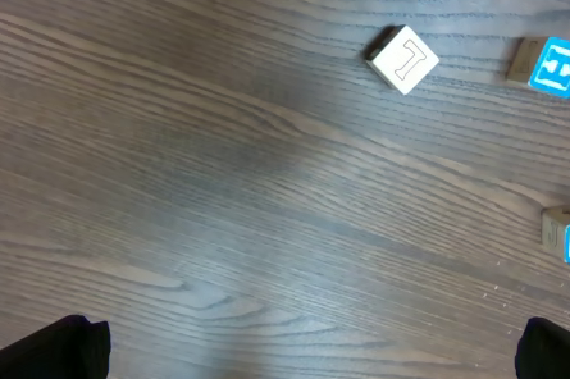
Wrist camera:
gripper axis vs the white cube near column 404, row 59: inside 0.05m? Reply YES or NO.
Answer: NO
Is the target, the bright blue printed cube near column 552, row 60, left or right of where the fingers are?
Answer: right
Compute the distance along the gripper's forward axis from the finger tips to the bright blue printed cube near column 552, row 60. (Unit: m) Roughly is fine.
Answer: 0.19m
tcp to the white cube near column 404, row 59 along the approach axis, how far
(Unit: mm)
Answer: 193mm
